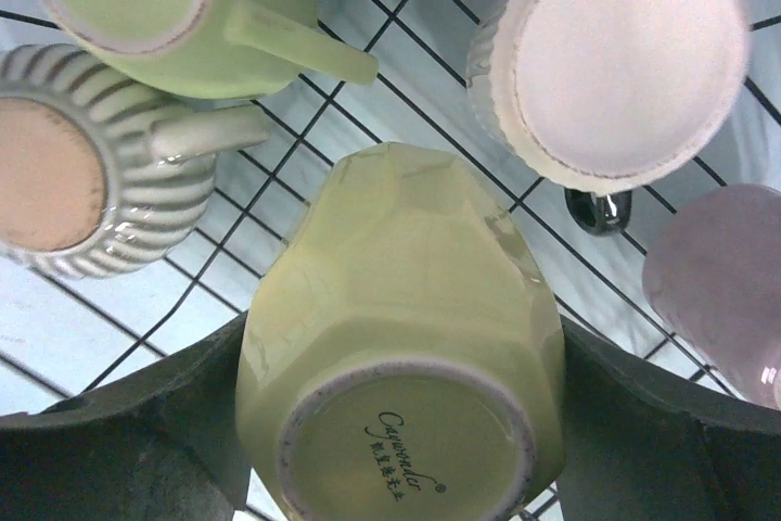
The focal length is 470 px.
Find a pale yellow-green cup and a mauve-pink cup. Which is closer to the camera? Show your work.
Pale yellow-green cup: pixel (214, 49), depth: about 15.2 cm
Mauve-pink cup: pixel (754, 266), depth: about 20.2 cm
Compare the depths: 15.2 < 20.2
Closer to the camera: pale yellow-green cup
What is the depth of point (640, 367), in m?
0.094
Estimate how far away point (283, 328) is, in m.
0.090
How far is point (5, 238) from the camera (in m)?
0.185
